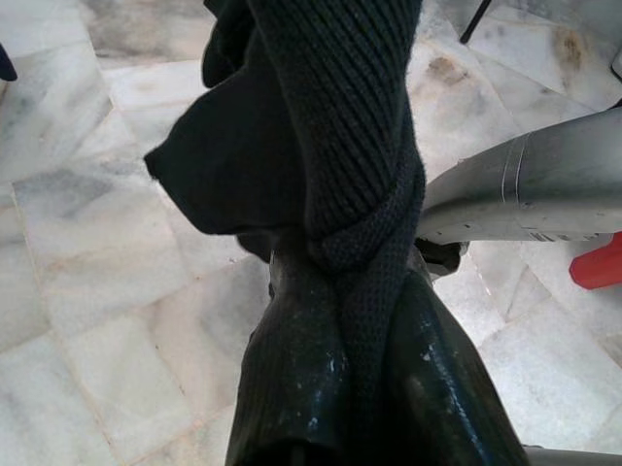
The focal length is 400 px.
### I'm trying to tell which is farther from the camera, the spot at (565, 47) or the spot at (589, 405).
the spot at (565, 47)

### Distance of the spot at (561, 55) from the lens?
approximately 1131 millimeters

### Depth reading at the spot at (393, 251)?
approximately 65 millimeters

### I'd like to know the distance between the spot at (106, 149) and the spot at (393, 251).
approximately 956 millimeters

